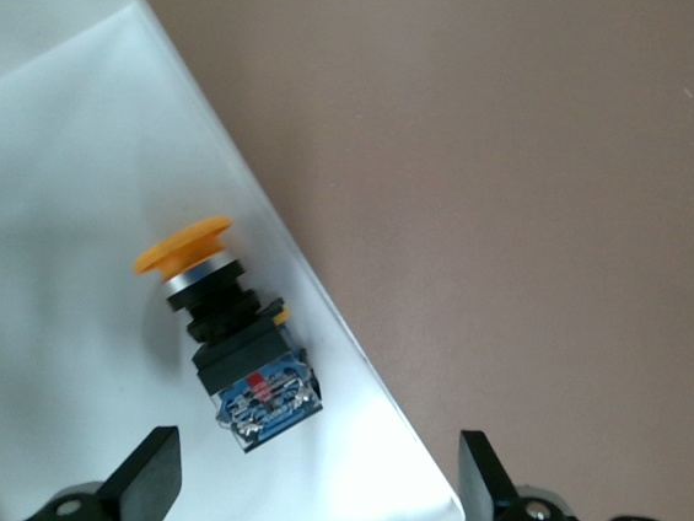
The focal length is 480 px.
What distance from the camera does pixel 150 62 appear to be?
23.0 cm

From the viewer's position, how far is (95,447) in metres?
0.220

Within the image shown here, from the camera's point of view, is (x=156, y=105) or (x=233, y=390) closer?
(x=233, y=390)

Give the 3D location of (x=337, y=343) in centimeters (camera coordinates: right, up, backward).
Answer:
(-0.5, -4.1, -23.6)

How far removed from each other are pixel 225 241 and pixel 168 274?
1.79 inches

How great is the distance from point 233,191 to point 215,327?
0.251 feet

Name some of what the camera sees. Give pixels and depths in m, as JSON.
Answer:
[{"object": "button", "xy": [236, 347], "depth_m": 0.182}, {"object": "drawer floor", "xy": [58, 156], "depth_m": 0.221}]

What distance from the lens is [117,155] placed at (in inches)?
8.85

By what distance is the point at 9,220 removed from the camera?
0.712 ft

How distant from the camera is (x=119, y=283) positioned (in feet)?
0.732

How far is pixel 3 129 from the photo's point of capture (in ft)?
0.711

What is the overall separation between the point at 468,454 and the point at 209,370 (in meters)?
0.100

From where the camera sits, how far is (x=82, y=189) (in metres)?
0.222

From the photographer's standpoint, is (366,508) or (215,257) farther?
(366,508)

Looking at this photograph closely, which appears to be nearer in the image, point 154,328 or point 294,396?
point 294,396

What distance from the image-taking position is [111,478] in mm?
118

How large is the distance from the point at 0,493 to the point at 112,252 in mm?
118

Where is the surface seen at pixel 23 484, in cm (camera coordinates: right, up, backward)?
(-14.7, -10.2, -21.5)
